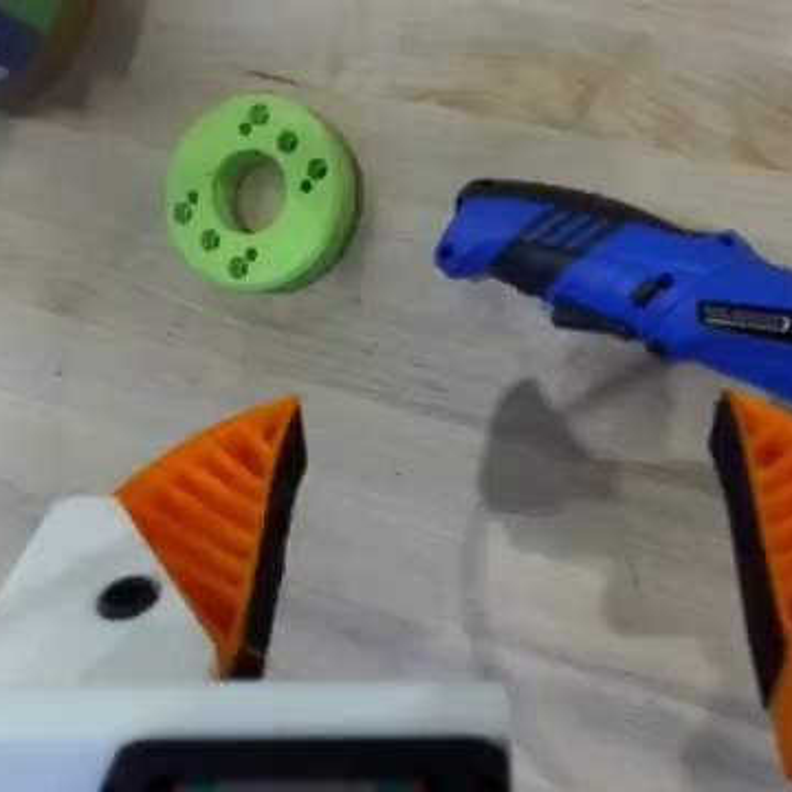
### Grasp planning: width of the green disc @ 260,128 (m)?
0.089 meters

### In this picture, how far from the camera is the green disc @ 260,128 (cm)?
35.7 centimeters

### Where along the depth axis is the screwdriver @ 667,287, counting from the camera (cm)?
29.5 centimeters

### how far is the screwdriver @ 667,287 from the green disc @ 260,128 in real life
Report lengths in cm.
19.4 centimeters

